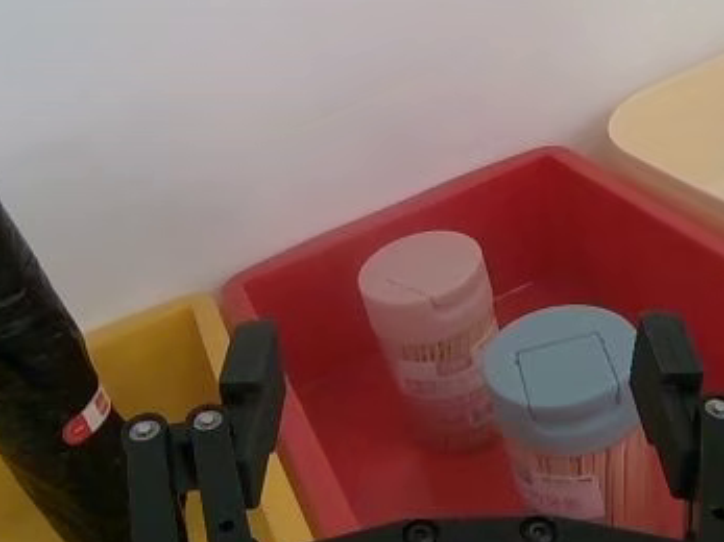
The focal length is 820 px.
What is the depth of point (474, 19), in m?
0.392
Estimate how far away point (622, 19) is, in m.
0.431
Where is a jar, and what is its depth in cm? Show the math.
Pixel: (457, 376)
Edge pixels: (412, 237), (463, 441)
Size in pixels = √((463 - 412)² + (441 - 237)²) = 210 px
Physical size ≈ 8.8 cm
Depth = focal length × physical size / size in pixels = 820 × 8.8 / 210 = 34.4 cm
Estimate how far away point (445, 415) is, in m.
0.337
